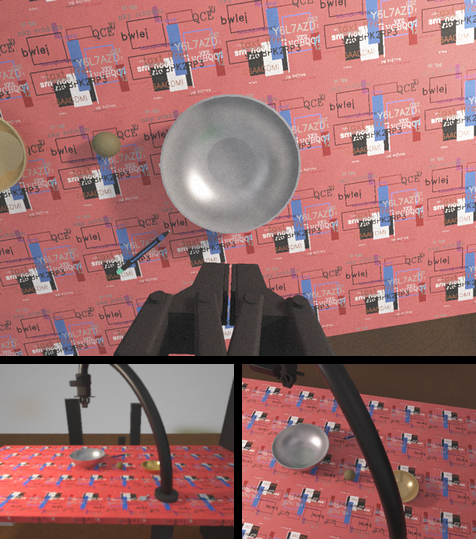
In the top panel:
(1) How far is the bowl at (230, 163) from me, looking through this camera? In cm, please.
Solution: 41.1 centimetres
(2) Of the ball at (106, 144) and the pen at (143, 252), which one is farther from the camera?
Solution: The pen
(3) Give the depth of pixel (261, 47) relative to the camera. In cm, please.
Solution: 38.4 centimetres
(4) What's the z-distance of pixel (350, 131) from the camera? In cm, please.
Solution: 41.0 centimetres
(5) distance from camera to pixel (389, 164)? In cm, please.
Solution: 42.2 centimetres
